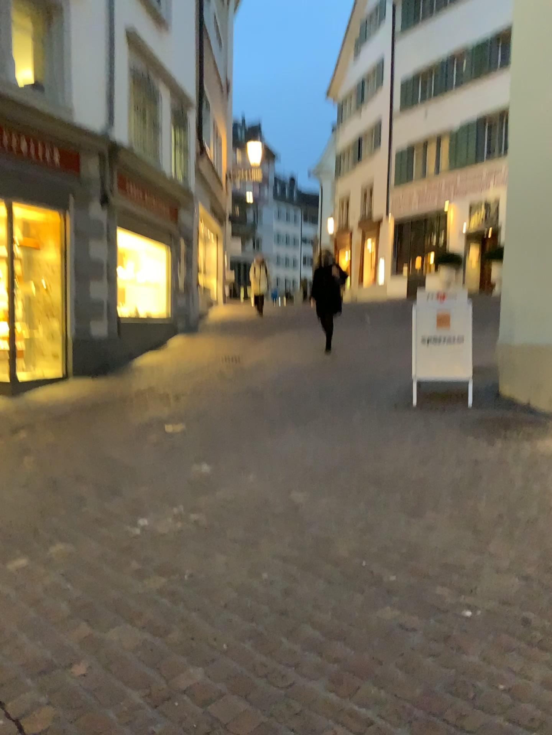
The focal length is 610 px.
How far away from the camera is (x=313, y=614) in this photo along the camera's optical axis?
7.43ft

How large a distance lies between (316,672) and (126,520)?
1712 mm

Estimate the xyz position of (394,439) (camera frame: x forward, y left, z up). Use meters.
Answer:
(4.30, -0.84, -0.57)

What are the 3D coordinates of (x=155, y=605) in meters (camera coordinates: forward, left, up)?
(2.43, 0.48, -0.99)

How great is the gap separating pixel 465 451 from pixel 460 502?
83cm

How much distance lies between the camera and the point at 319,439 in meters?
4.38

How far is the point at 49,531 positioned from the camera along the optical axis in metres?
3.27

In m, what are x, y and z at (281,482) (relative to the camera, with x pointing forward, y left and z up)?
(3.73, -0.04, -0.76)

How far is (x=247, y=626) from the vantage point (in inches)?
87.9

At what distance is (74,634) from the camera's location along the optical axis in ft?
7.36

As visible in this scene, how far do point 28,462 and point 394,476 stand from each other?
8.71 feet

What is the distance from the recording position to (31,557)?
296 cm

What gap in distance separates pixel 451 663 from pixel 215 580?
105 cm

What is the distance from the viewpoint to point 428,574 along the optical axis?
2.50 m

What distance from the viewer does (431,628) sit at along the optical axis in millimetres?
2115

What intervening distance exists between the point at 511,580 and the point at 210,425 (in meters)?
2.84

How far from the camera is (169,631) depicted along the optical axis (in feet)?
7.36
